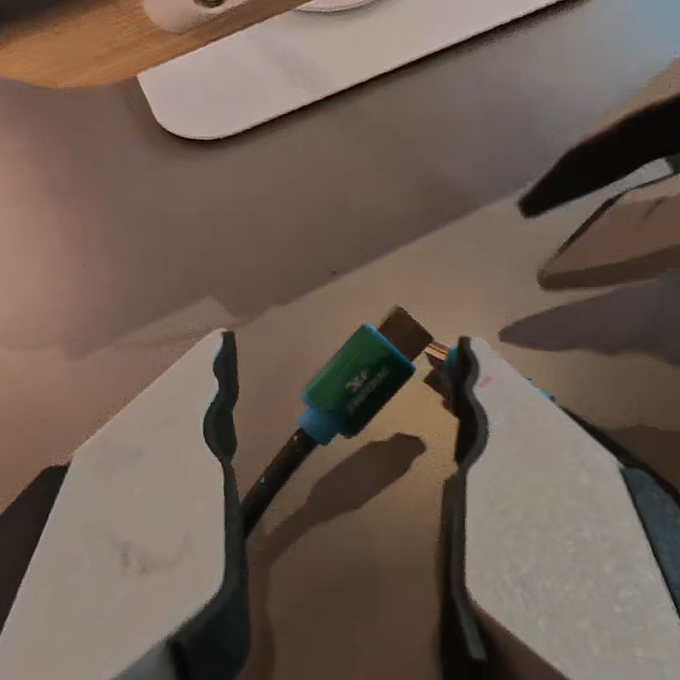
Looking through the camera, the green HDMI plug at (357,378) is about 15.7 centimetres away.
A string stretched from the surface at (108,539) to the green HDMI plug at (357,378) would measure 8.8 centimetres.
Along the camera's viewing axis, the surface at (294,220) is 24.4 centimetres out.
